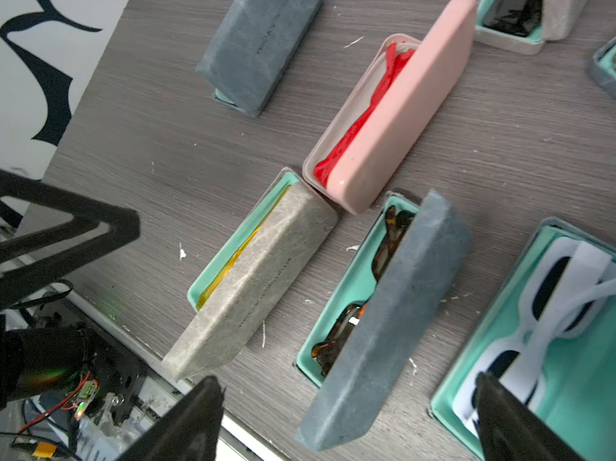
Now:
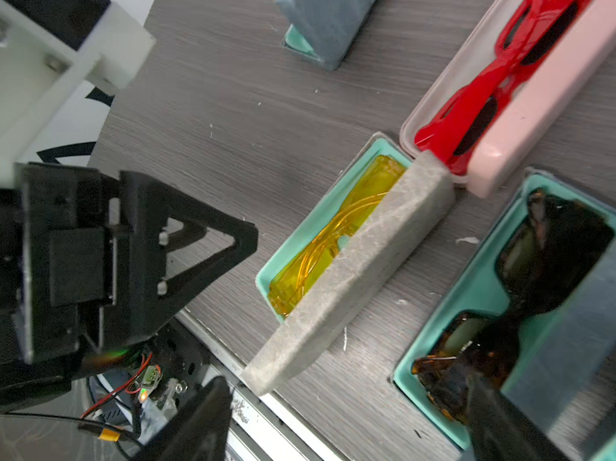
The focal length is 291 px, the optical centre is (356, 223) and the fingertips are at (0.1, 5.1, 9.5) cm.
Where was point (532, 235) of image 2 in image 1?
[390, 240]
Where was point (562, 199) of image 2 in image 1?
[411, 212]
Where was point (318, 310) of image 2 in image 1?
[221, 304]
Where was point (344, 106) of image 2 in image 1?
[264, 146]
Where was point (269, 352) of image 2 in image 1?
[182, 342]
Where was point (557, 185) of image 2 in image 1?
[406, 203]
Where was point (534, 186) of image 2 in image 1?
[390, 204]
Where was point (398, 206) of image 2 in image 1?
[277, 222]
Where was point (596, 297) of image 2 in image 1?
[392, 273]
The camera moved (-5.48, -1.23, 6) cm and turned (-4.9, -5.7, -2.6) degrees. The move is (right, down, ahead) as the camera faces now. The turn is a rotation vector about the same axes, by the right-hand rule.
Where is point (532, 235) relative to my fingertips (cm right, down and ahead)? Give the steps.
In image 1: (390, 240)
Lens distortion: small
Without the rotation = (390, 240) rotated by (4.9, 5.7, 2.6) degrees = (419, 217)
Disparity in x = 419 - 532 = -113 px
Pixels from centre = 419 - 356 = 63 px
Depth = (focal length · move right - pixels from centre · move ahead) / disparity = (291 · (-5.48) - 63 · 6) / (-113) = (-1594.68 - 378) / (-113) = -1972.68 / (-113) = 17.5 cm
Right of the camera = (x - centre x) · depth / focal length = (532 - 356) · 17.5 / 291 = 10.6 cm
Down from the camera = (y - centre y) · depth / focal length = (235 - 223) · 17.5 / 291 = 0.7 cm
Offset = (right, down, depth) - fingertips = (10.6, 0.7, 17.5) - (0.1, 5.1, 9.5) = (10.5, -4.4, 8.0) cm
Between the fingers? no
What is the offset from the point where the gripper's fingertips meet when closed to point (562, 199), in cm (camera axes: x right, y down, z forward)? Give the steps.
In image 1: (411, 212)
Lens distortion: small
Without the rotation = (411, 212) rotated by (4.9, 5.7, 2.6) degrees = (443, 190)
Disparity in x = 443 - 562 = -119 px
Pixels from centre = 443 - 356 = 87 px
Depth = (focal length · move right - pixels from centre · move ahead) / disparity = (291 · (-5.48) - 87 · 6) / (-119) = (-1594.68 - 522) / (-119) = -2116.68 / (-119) = 17.8 cm
Right of the camera = (x - centre x) · depth / focal length = (562 - 356) · 17.8 / 291 = 12.6 cm
Down from the camera = (y - centre y) · depth / focal length = (199 - 223) · 17.8 / 291 = -1.5 cm
Offset = (right, down, depth) - fingertips = (12.6, -1.5, 17.8) - (0.1, 5.1, 9.5) = (12.5, -6.6, 8.3) cm
Between the fingers? no
